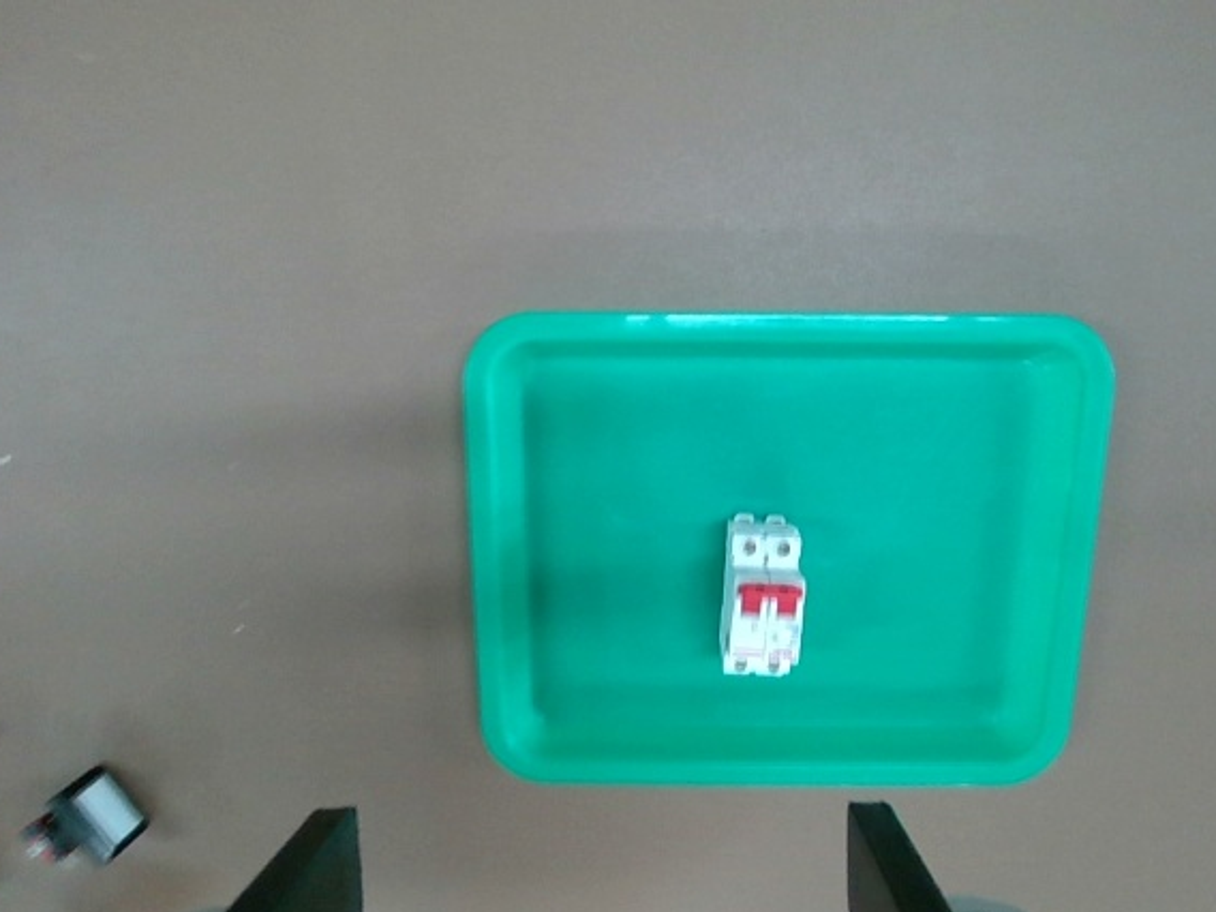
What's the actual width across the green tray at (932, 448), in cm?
Something like 34 centimeters.
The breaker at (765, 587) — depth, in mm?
Approximately 404 millimeters.
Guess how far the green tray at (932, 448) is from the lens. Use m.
Estimated at 0.45 meters.
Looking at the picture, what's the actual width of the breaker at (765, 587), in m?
0.04 meters or so.
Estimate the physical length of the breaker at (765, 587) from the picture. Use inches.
Best guess, 3 inches.
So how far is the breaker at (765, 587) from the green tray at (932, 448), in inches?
I get 5 inches.
